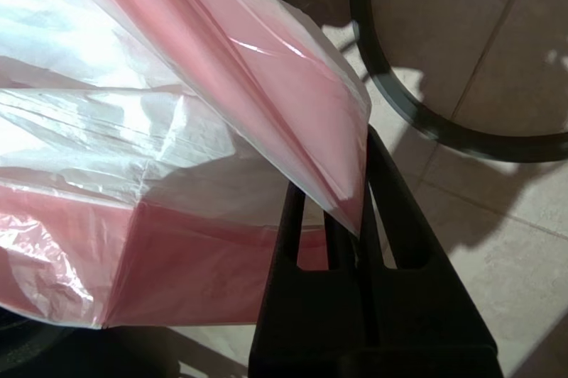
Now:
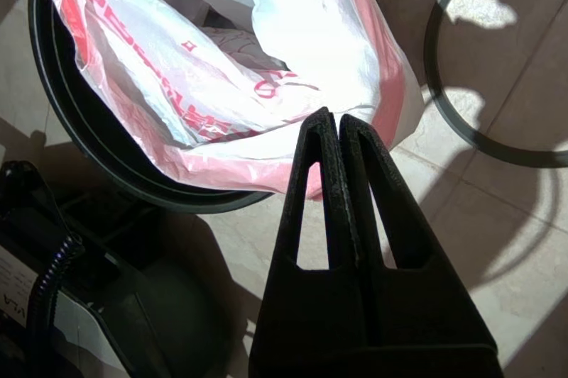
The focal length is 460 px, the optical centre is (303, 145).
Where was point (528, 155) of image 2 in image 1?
[511, 144]
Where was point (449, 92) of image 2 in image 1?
[394, 64]
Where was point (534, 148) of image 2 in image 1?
[520, 133]
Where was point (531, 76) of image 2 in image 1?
[511, 32]
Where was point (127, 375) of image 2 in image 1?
out of view
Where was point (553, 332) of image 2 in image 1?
[552, 356]
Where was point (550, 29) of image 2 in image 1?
out of view
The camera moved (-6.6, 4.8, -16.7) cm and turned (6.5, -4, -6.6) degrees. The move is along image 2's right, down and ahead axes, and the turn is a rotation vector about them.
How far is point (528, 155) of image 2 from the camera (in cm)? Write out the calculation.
Same point in image 1: (511, 144)
Lens distortion: small
Without the rotation = (511, 144) rotated by (-6.5, 4, 6.6) degrees = (549, 224)
Shift in y = 224 − 155 = 69 px
Pixels from centre = 224 − 145 = 79 px
Depth = (focal length × move down − pixels from centre × move ahead) ÷ shift = (460 × 4.8 − 79 × (-16.7)) ÷ 69 = (2208 − (-1319.3)) ÷ 69 = 3527.3 ÷ 69 = 51.1 cm
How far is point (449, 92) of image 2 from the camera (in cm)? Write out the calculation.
Same point in image 1: (394, 64)
Lens distortion: small
Without the rotation = (394, 64) rotated by (-6.5, 4, 6.6) degrees = (432, 129)
Shift in y = 129 − 92 = 37 px
Pixels from centre = 129 − 145 = -16 px
Depth = (focal length × move down − pixels from centre × move ahead) ÷ shift = (460 × 4.8 − (-16) × (-16.7)) ÷ 37 = (2208 − 267.2) ÷ 37 = 1940.8 ÷ 37 = 52.5 cm
